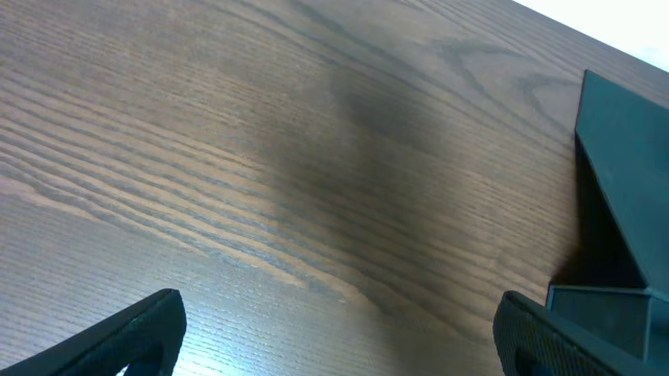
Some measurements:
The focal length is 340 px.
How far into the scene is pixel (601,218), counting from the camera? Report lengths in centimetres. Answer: Close to 32.5 cm.
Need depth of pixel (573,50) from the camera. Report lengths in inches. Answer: Looks like 14.5 in.
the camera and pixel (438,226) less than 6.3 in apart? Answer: No
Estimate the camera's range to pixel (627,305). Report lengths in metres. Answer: That's 0.232 m.
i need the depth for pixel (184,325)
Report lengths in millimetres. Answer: I'd estimate 99 mm.
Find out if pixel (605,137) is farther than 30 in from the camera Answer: No
